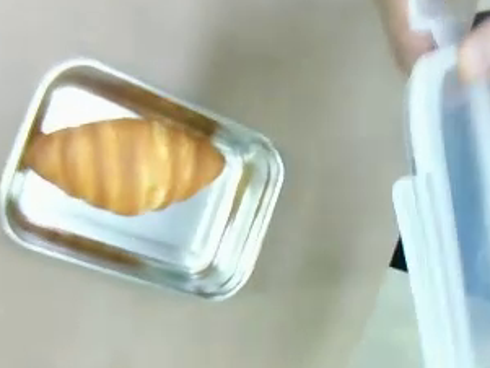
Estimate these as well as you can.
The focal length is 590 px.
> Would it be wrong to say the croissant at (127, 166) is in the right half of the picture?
yes
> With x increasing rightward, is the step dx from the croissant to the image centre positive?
yes
